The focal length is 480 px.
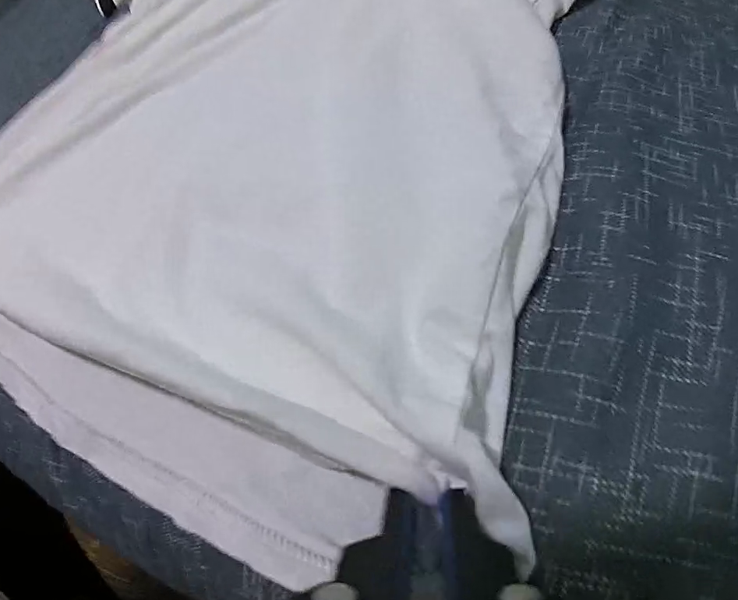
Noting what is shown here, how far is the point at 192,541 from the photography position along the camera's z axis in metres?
0.128

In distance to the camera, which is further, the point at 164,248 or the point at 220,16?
the point at 220,16

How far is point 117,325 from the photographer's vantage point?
0.166m

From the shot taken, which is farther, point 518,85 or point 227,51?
point 227,51

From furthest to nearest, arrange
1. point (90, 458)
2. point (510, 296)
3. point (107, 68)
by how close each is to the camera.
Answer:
point (107, 68) → point (90, 458) → point (510, 296)

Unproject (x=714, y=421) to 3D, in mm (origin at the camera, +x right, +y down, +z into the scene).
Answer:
(90, 29, 99)

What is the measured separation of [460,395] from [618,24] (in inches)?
8.49

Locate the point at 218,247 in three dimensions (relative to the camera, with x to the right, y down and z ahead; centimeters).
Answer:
(-5.4, -2.0, 16.7)

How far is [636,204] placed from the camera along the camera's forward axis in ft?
0.452

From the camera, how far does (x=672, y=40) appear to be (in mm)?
182

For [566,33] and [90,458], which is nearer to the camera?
[90,458]

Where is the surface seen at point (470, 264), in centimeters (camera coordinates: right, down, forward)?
(2.9, -1.1, 13.6)

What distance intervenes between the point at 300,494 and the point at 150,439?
59 millimetres

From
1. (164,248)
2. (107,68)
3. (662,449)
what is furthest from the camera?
(107,68)

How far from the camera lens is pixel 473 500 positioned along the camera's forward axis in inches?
4.17

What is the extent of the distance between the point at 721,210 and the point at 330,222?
0.438 feet

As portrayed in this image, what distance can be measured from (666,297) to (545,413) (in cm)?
5.1

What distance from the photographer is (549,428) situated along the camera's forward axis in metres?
0.112

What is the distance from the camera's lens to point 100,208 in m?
0.206

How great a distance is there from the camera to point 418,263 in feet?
0.465

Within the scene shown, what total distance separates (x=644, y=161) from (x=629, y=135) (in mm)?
15

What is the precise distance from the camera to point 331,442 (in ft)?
0.404

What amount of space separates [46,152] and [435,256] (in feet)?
0.944
